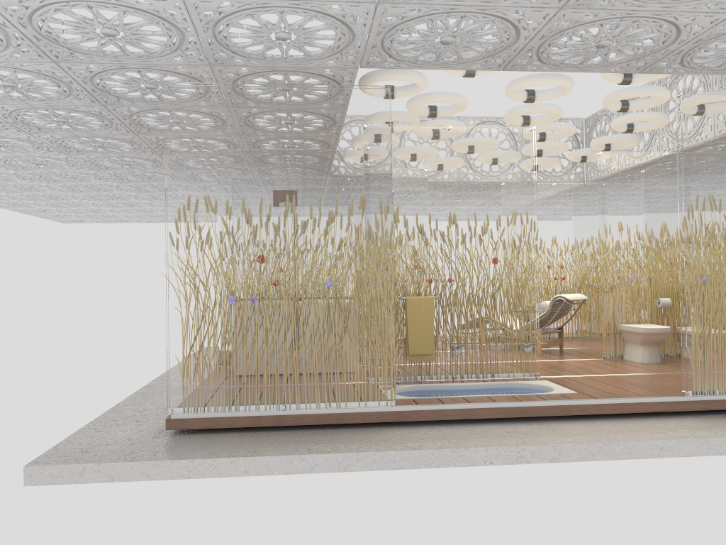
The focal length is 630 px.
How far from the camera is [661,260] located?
7.96 meters

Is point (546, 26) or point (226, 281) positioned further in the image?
point (226, 281)

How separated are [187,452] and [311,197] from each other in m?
2.13

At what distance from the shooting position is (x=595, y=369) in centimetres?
703

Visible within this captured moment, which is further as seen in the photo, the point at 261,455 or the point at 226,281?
the point at 226,281

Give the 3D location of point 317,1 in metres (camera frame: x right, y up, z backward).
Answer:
(-0.29, 1.71, -3.97)

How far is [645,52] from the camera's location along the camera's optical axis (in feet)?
16.2

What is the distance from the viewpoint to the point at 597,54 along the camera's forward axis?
498 centimetres

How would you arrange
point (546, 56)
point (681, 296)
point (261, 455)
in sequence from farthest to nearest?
point (681, 296) → point (546, 56) → point (261, 455)

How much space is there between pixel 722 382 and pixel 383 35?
158 inches

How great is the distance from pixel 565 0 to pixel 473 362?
3598 mm

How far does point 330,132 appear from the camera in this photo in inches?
199

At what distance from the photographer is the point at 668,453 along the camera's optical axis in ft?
15.1

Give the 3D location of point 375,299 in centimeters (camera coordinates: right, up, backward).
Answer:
(10, -21, -508)

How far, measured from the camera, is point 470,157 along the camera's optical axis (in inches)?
254

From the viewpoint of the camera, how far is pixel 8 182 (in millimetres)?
10776

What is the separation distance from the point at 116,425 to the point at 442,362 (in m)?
3.10

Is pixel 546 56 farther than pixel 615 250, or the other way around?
pixel 615 250

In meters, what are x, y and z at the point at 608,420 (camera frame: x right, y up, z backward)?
(2.05, -1.23, -5.24)

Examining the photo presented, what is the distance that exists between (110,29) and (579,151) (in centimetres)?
784

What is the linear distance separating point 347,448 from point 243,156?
2382 millimetres

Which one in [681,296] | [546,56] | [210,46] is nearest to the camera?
[210,46]

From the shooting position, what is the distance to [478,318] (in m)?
6.44
